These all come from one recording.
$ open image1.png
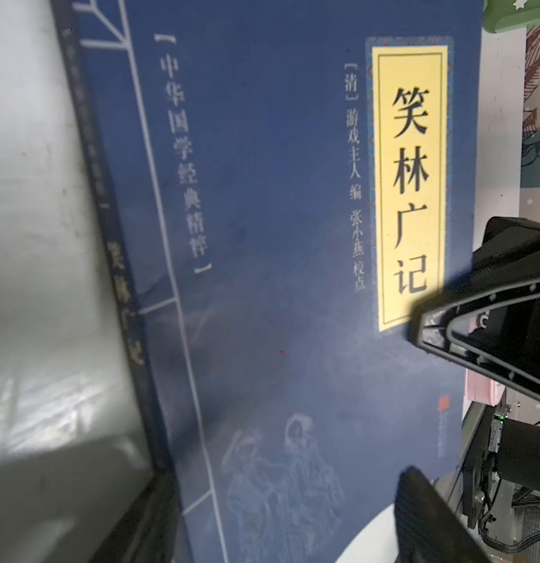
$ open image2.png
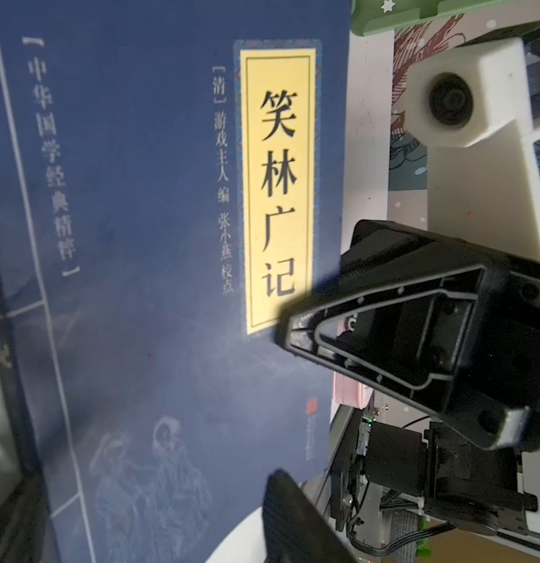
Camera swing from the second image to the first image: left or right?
left
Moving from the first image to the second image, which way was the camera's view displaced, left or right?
right
